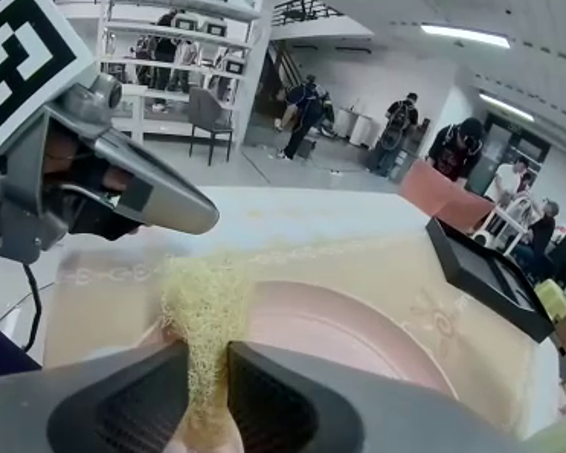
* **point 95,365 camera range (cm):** 6
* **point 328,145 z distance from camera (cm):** 451
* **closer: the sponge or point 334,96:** sponge
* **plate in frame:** YES
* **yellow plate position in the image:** can't see any yellow plate
